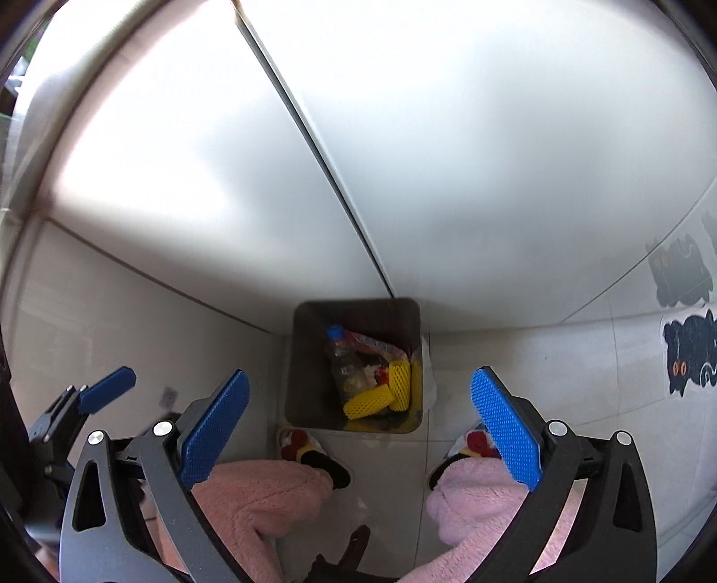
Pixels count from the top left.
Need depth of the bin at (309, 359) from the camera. ~44.8 centimetres
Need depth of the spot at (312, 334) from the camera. ~45.9 centimetres
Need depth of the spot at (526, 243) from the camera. ~23.5 centimetres
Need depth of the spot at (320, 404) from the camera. ~46.4 centimetres
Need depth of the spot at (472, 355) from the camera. ~64.8 centimetres
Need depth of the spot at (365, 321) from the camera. ~48.4 centimetres
